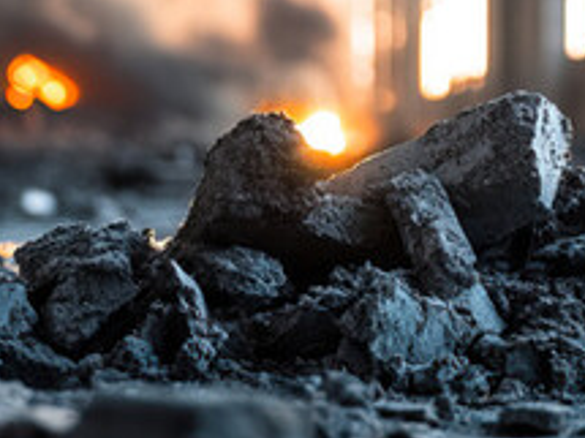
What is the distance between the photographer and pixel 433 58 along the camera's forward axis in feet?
143

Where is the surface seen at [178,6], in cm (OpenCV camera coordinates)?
(-210, -395, 3813)

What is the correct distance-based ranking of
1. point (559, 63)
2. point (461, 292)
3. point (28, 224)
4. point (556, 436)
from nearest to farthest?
point (556, 436)
point (461, 292)
point (28, 224)
point (559, 63)

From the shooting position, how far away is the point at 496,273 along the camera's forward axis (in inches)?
161

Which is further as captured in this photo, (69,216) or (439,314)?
(69,216)

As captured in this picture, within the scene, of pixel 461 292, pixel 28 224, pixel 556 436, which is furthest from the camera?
pixel 28 224

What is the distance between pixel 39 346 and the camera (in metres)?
3.65

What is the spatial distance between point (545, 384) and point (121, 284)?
2.63ft

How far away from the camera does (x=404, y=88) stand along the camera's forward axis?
45782 millimetres

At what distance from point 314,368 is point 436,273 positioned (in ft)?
1.13

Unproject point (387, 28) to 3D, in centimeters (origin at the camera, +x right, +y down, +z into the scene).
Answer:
(228, -453, 4829)

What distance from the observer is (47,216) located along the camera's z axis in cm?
1208

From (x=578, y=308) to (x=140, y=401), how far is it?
1.89 metres

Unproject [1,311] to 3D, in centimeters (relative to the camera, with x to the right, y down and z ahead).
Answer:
(-52, 17, 374)

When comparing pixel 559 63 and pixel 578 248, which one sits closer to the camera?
pixel 578 248

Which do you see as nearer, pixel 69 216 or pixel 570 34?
pixel 69 216

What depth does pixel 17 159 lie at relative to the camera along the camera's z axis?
79.4ft

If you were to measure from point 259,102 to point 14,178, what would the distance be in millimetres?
21156

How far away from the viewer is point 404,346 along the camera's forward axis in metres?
3.60

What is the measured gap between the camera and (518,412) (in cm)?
316

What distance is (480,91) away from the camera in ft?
127

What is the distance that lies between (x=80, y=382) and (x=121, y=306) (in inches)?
9.8

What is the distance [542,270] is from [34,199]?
9.01m
